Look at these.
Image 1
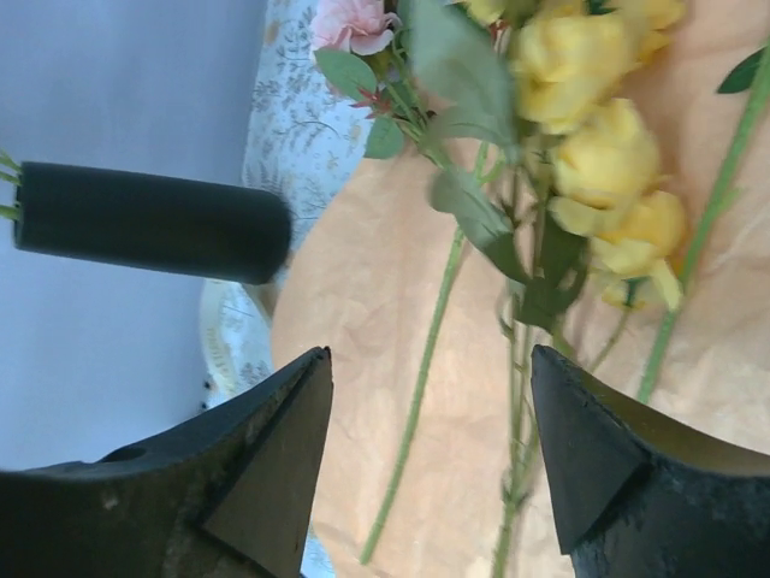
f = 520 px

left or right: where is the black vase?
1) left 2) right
1
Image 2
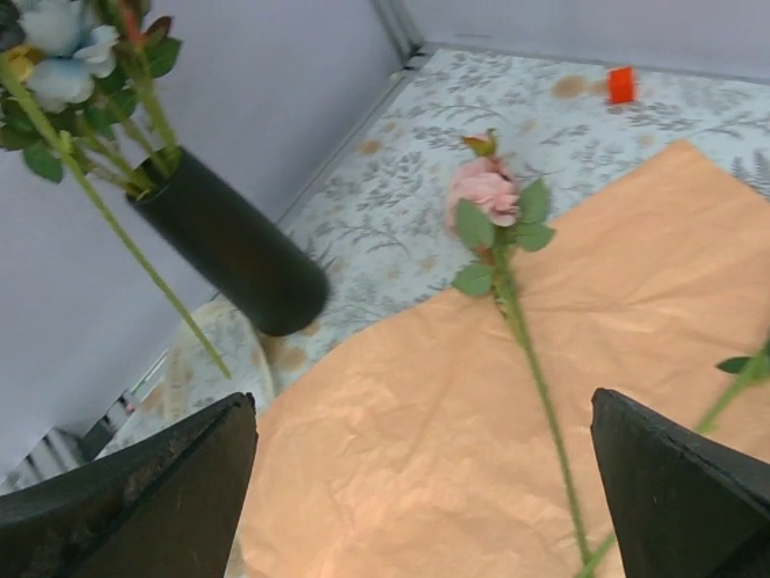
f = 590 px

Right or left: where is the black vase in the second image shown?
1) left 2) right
1
